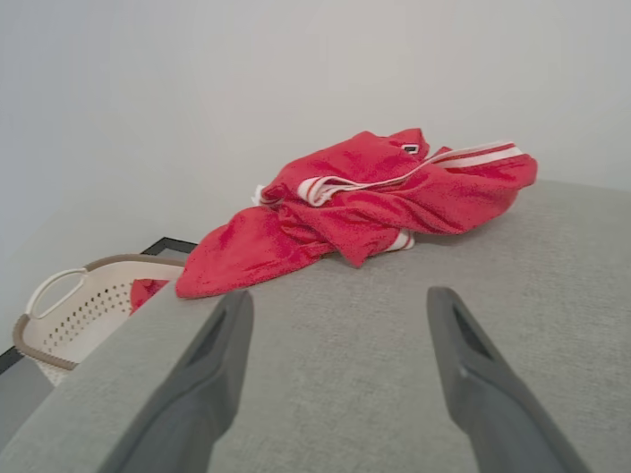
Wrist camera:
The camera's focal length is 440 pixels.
camera to the surface at (387, 88) distance pls
Roughly is fine. 0.67 m.
camera to the surface at (402, 386) distance pls
Roughly is fine. 0.24 m.
camera to the surface at (313, 32) distance pls
Roughly is fine. 0.67 m.
camera to the surface at (585, 63) distance pls
Roughly is fine. 0.54 m.
